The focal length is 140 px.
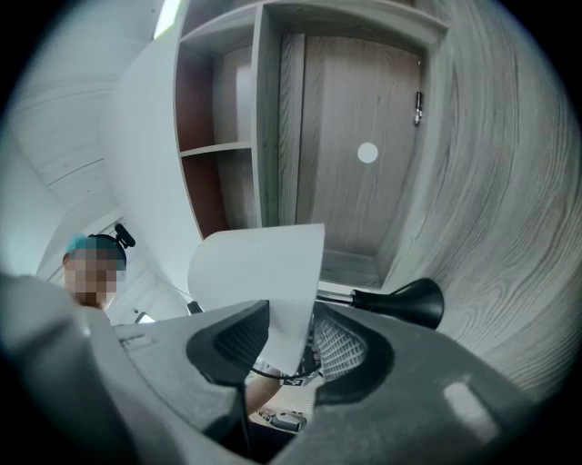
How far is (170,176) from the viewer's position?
0.476m

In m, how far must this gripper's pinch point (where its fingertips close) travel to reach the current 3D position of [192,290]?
0.130

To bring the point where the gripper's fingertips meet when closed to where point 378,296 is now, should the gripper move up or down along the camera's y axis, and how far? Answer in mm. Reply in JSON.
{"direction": "down", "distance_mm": 41}

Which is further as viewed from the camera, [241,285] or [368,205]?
[368,205]

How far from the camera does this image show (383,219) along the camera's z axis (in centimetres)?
35.3

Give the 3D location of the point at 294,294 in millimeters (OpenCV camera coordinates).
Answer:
(1, 52, 113)

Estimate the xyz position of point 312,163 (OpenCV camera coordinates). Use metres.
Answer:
(0.050, -0.180, 0.322)

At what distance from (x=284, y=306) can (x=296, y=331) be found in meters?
0.026

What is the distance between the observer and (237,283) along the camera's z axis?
12.8cm

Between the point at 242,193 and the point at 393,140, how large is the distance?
44.7 cm

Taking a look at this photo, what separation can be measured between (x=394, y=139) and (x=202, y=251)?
0.438 metres

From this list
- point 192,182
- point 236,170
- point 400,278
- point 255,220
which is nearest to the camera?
point 400,278

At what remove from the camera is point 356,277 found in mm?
364

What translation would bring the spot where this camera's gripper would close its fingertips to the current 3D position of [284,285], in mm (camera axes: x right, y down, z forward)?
(0, -7, 11)

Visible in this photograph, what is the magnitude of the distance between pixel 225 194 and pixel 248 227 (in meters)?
0.141

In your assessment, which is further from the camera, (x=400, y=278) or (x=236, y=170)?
(x=236, y=170)

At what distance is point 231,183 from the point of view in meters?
0.407

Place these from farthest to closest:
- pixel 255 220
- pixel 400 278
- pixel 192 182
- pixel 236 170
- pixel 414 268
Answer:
pixel 255 220 > pixel 236 170 > pixel 192 182 > pixel 400 278 > pixel 414 268

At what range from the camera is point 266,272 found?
0.125m

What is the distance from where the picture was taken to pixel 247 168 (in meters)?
0.371

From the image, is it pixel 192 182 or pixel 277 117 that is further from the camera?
pixel 192 182

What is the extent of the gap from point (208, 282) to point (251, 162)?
0.343 meters

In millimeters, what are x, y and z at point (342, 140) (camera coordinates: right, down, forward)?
(117, -222, 277)

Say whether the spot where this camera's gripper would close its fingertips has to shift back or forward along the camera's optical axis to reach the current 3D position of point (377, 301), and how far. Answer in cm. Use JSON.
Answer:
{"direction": "forward", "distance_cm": 6.5}

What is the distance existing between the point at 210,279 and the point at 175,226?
799mm

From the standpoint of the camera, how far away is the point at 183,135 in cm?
23.7

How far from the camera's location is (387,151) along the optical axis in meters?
0.260
